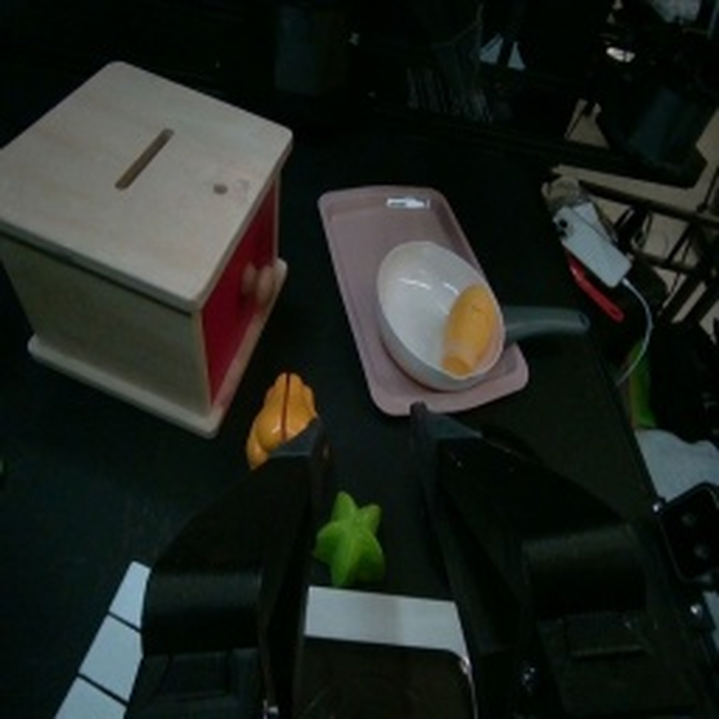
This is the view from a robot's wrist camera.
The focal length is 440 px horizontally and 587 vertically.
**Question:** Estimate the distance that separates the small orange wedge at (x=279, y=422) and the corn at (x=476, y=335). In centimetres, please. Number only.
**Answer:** 16.4

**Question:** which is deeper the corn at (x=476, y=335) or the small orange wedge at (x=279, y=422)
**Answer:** corn

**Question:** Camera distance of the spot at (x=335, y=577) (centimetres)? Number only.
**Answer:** 25.8

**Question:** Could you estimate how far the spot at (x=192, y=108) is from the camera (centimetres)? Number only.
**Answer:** 29.0

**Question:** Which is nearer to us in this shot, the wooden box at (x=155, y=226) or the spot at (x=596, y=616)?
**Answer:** spot at (x=596, y=616)

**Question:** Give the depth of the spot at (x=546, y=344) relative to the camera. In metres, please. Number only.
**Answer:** 0.408

